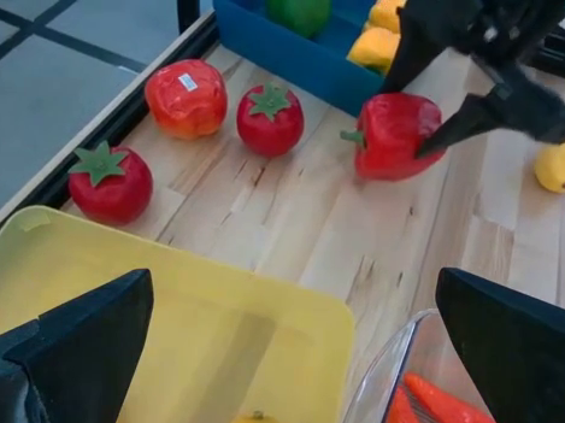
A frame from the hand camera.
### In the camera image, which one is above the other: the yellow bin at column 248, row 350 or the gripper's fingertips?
The gripper's fingertips.

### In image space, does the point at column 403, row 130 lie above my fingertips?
Yes.

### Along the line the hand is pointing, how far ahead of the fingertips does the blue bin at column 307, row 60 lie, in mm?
366 mm.

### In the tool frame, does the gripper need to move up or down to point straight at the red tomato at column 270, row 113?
Up.

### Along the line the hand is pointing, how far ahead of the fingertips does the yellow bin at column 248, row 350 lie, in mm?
159 mm.

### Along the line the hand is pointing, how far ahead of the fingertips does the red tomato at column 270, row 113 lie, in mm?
276 mm.

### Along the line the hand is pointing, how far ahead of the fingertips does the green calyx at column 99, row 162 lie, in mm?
213 mm.

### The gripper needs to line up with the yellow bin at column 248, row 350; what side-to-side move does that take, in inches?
Left by 0.7 in.

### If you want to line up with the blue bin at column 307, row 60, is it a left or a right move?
Right.

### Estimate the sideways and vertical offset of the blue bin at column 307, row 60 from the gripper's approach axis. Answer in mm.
Right by 42 mm; up by 75 mm.

